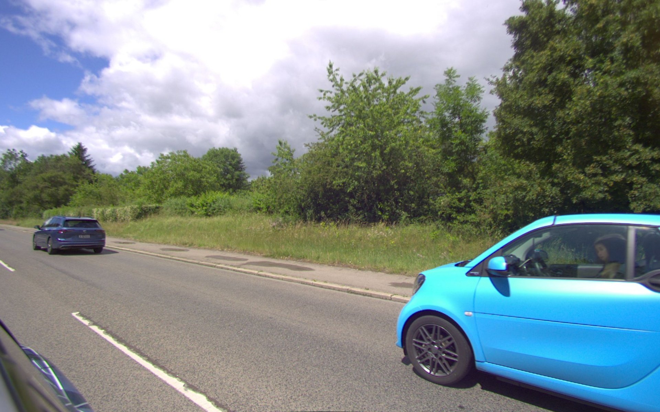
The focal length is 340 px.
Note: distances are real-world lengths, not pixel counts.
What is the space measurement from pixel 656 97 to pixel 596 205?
284cm

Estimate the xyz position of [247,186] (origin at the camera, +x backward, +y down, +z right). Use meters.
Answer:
(-71.02, -3.73, -15.97)

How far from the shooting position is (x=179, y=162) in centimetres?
3899

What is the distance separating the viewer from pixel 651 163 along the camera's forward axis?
26.0 feet

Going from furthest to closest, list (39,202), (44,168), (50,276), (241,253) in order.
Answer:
(44,168), (39,202), (241,253), (50,276)

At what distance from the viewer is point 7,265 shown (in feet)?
32.5

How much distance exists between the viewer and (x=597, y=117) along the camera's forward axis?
7.50 metres

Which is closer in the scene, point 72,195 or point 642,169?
point 642,169

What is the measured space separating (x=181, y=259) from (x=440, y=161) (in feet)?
32.4

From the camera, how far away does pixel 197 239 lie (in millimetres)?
17070

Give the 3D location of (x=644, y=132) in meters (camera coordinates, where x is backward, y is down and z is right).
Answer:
(-8.01, -1.65, 7.45)

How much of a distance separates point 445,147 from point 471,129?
135 cm

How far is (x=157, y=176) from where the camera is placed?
37.3 meters

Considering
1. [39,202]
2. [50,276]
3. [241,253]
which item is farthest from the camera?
[39,202]

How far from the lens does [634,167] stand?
8.01m

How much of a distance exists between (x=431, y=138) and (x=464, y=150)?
1.49 meters

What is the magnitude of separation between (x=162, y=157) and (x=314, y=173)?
29667 millimetres

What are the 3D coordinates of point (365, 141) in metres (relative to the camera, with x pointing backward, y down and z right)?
(-14.80, -2.66, 1.74)

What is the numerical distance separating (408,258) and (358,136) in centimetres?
791

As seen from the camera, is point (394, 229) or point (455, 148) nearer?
point (455, 148)

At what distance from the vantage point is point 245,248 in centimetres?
1316

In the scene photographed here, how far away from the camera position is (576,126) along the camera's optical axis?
8.65 m
